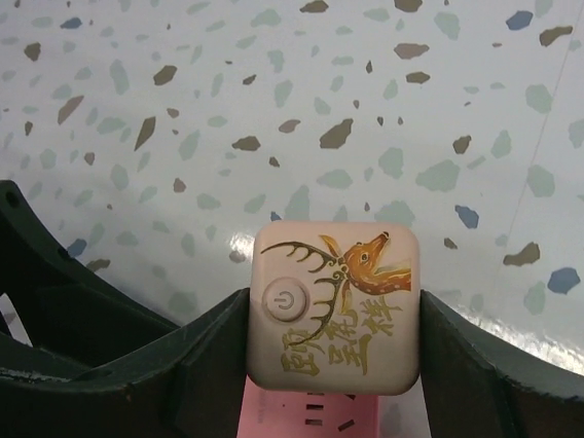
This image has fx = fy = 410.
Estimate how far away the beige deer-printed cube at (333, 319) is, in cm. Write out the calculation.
True size ≈ 5.4 cm
Opposite edges: (331, 391), (336, 222)
Size in the image = √((336 - 331)² + (391 - 222)²) = 169 px
Distance = focal length · true size / size in the image = 410 · 5.4 / 169 = 13.1 cm
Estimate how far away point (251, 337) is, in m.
0.13
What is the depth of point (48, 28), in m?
0.32
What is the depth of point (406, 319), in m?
0.13
